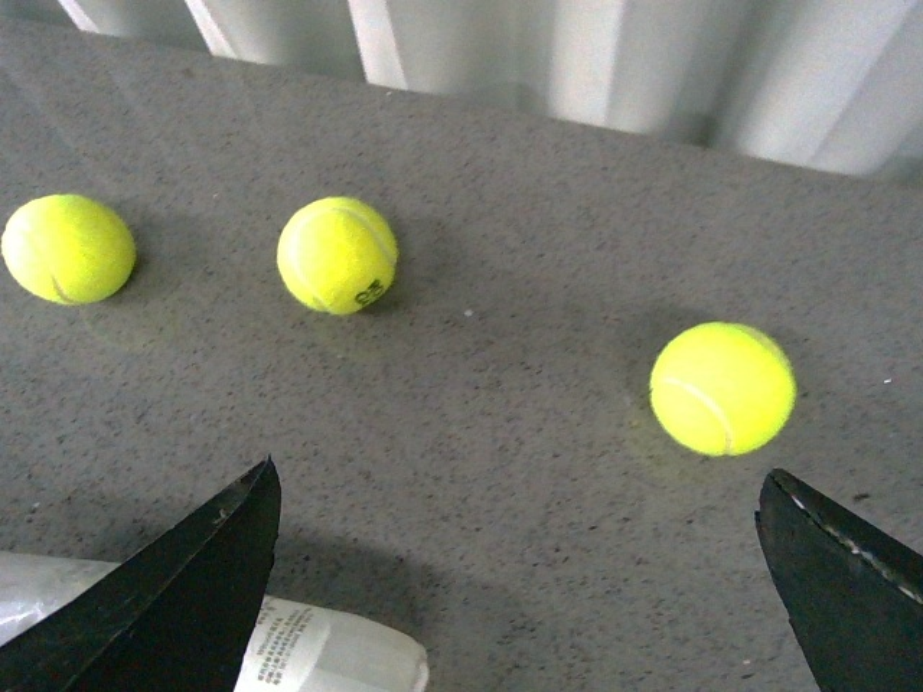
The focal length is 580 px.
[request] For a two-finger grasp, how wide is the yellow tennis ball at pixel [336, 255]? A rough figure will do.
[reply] 65 millimeters.
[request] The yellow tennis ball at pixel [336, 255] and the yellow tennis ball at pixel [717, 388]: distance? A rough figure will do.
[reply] 205 millimeters.
